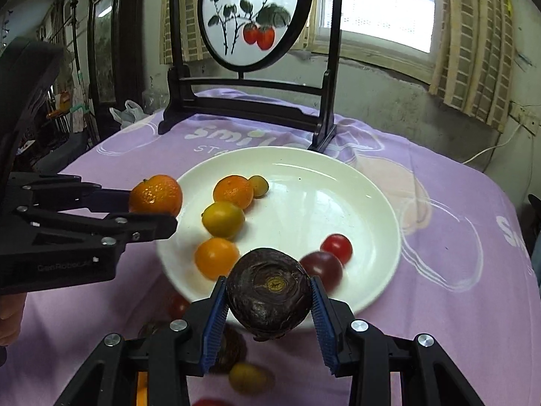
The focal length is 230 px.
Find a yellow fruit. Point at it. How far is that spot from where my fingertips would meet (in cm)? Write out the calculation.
Where the fingertips would meet: at (271, 287), depth ≈ 12.9 cm
Yellow fruit: at (224, 218), depth ≈ 20.9 cm
Forward = object depth − fingertip depth = 20.9 − 12.9 = 8.0 cm
Right of the fingertips ≈ -4.3 cm
Down from the fingertips ≈ -4.1 cm
Straight-line distance = √(forward² + right² + down²) = √(8.0² + (-4.3)² + (-4.1)²) = 10.0 cm
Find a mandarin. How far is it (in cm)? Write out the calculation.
Position in the image: (233, 191)
Edges: (216, 185), (253, 196)
Apparent size = √((253 − 216)² + (196 − 185)²) = 39 px
Real size ≈ 4.3 cm
Distance from the camera = focal length × real size ÷ apparent size = 230 × 4.3 ÷ 39 = 25.4 cm
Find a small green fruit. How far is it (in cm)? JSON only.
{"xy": [259, 186], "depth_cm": 27.1}
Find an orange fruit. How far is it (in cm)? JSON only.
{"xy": [215, 257], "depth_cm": 18.1}
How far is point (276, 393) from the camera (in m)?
0.138
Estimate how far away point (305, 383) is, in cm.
14.4
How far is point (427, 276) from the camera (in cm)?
19.8
